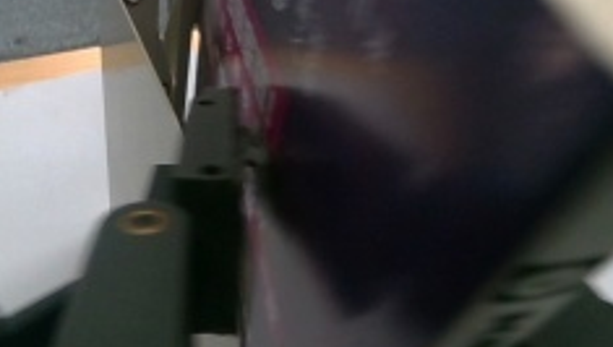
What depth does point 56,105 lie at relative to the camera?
346 mm

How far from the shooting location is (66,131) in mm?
336

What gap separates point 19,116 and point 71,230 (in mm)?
93

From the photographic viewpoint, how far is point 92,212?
0.305m

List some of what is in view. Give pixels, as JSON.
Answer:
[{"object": "rack", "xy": [136, 1]}, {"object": "book", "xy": [429, 95]}]

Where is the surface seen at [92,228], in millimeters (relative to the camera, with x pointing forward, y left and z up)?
(300, 117, -30)

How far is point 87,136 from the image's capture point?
0.337 meters

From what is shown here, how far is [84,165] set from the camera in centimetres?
32.3

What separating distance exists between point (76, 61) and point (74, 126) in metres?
0.073

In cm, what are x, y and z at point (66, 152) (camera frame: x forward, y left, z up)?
(32.7, 14.5, 1.3)

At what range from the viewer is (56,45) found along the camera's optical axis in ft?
4.118

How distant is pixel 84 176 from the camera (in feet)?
1.047

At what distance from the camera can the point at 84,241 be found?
29.4cm
